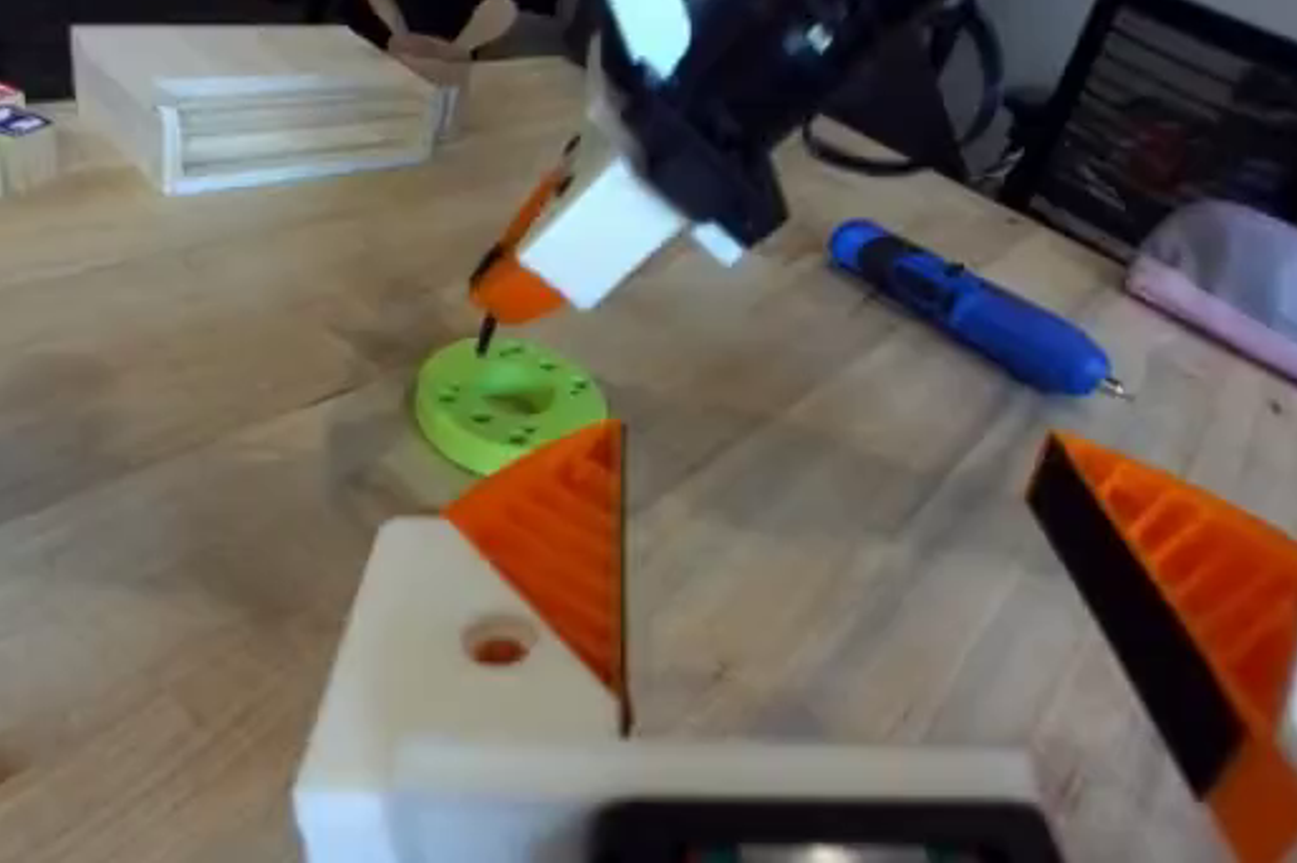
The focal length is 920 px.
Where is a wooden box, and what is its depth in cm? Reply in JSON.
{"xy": [258, 94], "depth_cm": 55.9}
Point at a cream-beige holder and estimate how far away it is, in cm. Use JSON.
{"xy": [420, 74], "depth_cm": 64.6}
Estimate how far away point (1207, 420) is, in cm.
66.4
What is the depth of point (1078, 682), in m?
0.413
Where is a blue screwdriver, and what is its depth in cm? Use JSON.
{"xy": [975, 314], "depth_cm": 62.5}
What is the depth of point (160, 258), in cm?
47.5
